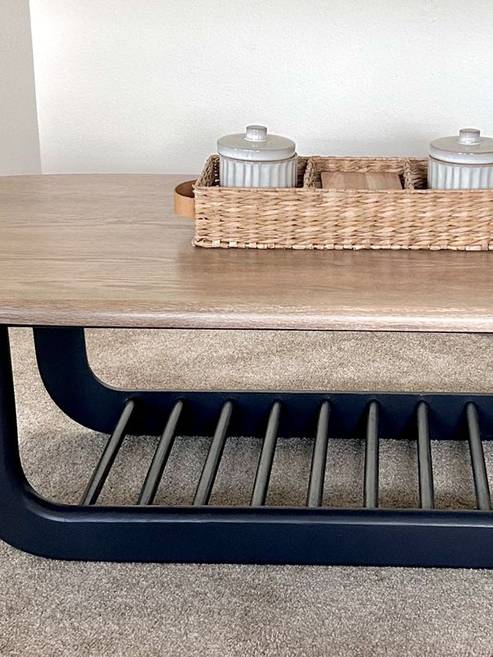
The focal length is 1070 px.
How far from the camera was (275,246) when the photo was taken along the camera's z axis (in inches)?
51.7

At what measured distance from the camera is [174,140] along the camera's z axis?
2.51 meters

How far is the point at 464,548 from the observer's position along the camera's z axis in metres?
1.44

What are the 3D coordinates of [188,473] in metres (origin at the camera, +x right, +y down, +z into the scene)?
(-0.09, 0.23, 1.77)

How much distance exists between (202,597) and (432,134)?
48.8 inches

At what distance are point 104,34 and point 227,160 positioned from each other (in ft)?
4.07

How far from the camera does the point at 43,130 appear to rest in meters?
2.63

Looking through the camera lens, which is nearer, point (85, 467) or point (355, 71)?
point (85, 467)

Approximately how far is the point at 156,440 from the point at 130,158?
93cm

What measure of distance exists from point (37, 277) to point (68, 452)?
70cm

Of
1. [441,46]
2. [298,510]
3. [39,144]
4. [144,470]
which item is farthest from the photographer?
[39,144]

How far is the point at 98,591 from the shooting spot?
148 centimetres

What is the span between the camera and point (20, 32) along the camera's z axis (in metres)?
2.51

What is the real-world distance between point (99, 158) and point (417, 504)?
52.0 inches

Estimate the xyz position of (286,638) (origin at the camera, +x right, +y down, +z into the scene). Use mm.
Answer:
(53, 386, 1364)

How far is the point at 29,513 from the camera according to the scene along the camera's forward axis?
149 cm

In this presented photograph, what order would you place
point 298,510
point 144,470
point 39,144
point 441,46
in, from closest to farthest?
point 298,510
point 144,470
point 441,46
point 39,144

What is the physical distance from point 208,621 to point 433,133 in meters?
1.28

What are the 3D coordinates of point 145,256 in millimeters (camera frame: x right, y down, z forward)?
(-118, -86, 1289)

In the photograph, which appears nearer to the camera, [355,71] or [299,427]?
[299,427]

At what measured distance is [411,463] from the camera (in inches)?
70.1

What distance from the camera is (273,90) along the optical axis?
239 cm

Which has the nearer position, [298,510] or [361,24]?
[298,510]
